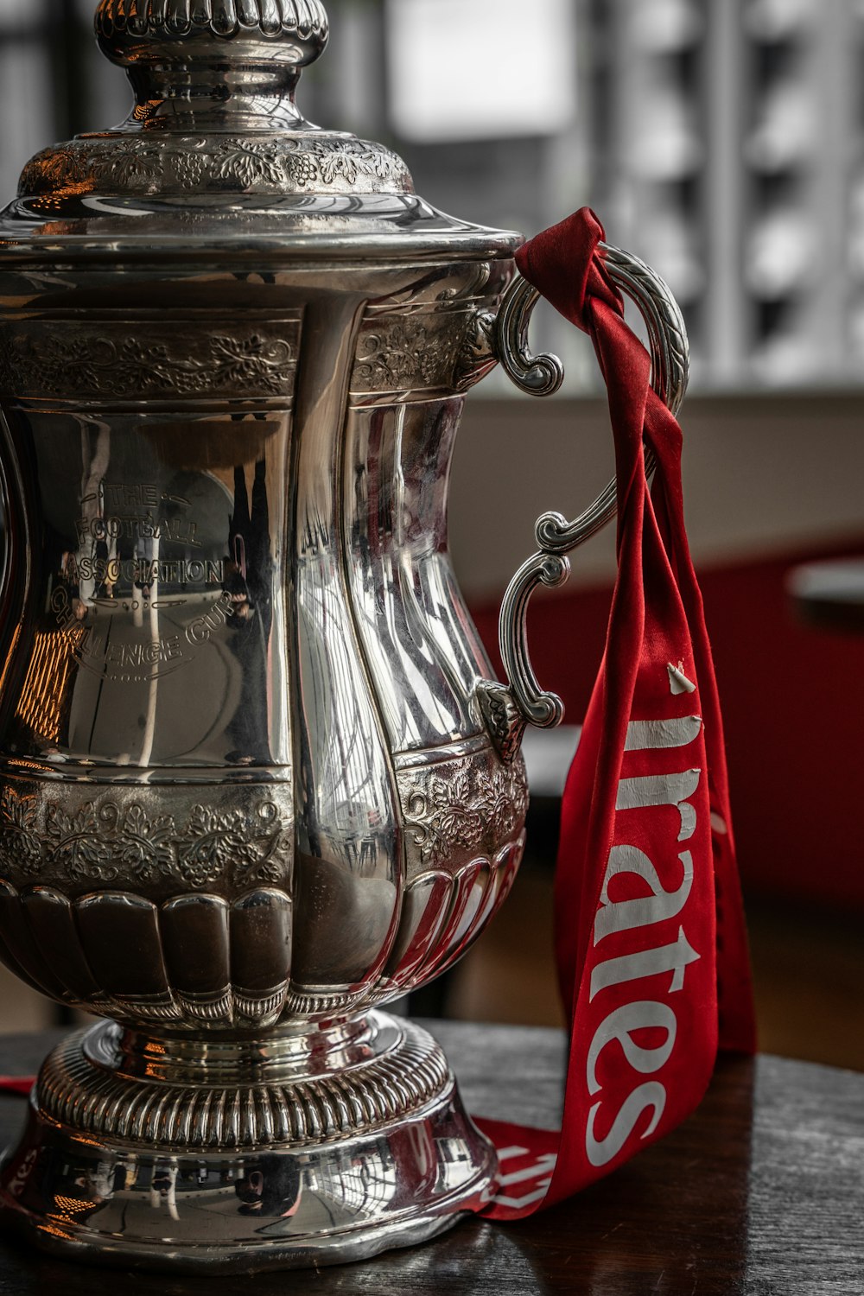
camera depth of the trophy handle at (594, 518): 100.1 cm
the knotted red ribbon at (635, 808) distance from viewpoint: 101.7 cm
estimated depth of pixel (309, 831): 96.4 cm
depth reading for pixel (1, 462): 101.8 cm
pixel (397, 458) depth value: 100.4 cm
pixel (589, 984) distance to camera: 100.8 cm
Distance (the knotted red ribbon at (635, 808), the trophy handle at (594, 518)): 11.7 cm
